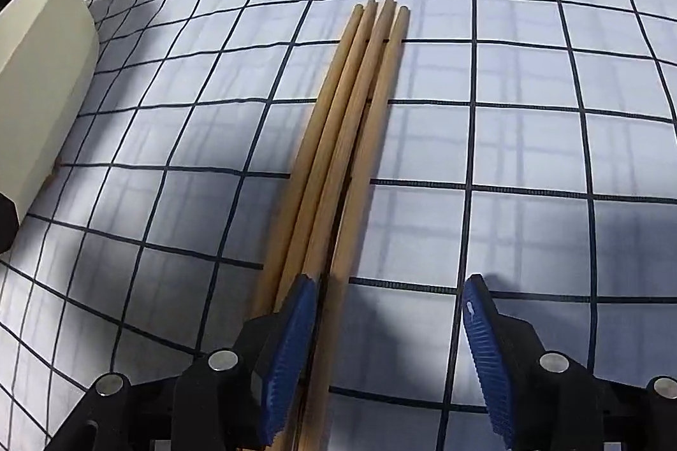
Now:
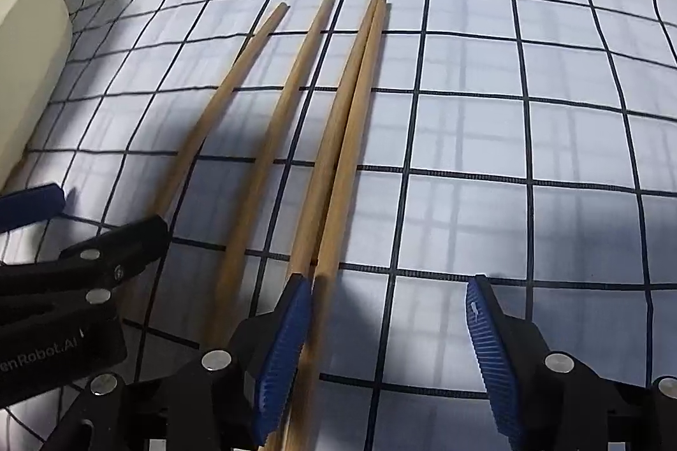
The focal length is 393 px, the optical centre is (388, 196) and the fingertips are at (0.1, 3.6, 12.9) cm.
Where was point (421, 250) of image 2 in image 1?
[481, 266]
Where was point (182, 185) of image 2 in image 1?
[231, 203]
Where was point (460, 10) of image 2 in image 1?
[509, 17]
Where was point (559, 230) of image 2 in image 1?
[617, 245]
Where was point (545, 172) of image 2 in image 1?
[605, 186]
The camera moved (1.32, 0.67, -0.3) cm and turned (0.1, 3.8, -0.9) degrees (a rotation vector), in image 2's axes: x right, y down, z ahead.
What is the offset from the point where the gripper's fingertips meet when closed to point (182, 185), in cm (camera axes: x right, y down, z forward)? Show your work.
Same point in image 1: (231, 203)
Lens distortion: too large to triangulate
Depth ≈ 15.5 cm
Right of the camera ≈ -9.0 cm
Down from the camera ≈ -0.5 cm
Offset = (right, down, depth) - fingertips = (-9.0, -0.5, 15.5) - (0.1, 3.6, 12.9) = (-9.1, -4.1, 2.6) cm
Between the fingers? no
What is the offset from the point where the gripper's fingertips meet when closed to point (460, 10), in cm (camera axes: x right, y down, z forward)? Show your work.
Same point in image 1: (509, 17)
Lens distortion: too large to triangulate
Depth ≈ 18.6 cm
Right of the camera ≈ 3.7 cm
Down from the camera ≈ -9.7 cm
Offset = (right, down, depth) - fingertips = (3.7, -9.7, 18.6) - (0.1, 3.6, 12.9) = (3.6, -13.3, 5.7) cm
Between the fingers? no
